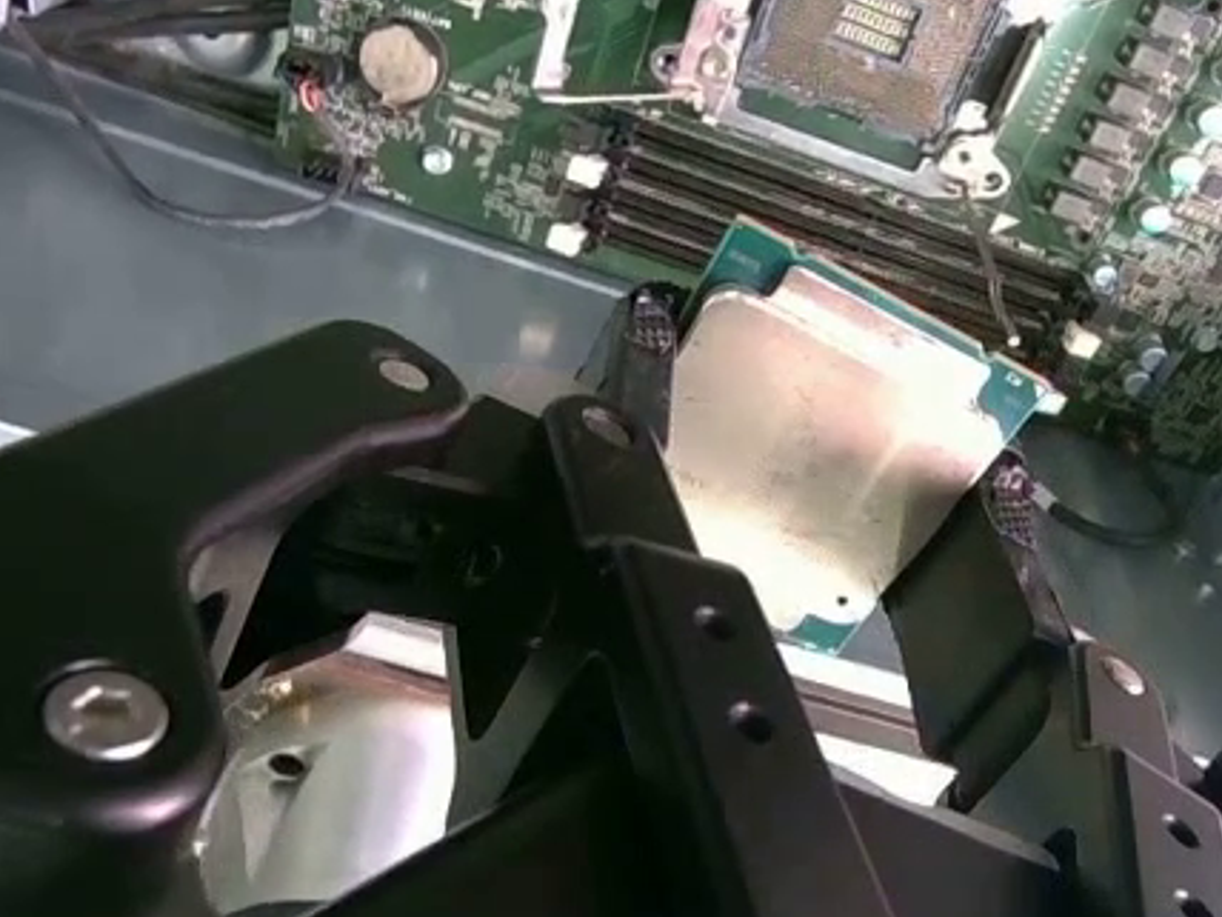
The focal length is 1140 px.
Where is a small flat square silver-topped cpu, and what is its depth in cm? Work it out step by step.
Location: (812, 458)
Opposite edges: (689, 339), (929, 533)
Size in pixels = √((929 − 689)² + (533 − 339)²) = 309 px
Actual size ≈ 4.2 cm
Distance = focal length × actual size ÷ size in pixels = 1140 × 4.2 ÷ 309 = 15.5 cm
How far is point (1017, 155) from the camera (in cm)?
30.8
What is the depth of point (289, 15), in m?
0.303
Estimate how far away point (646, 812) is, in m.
0.078
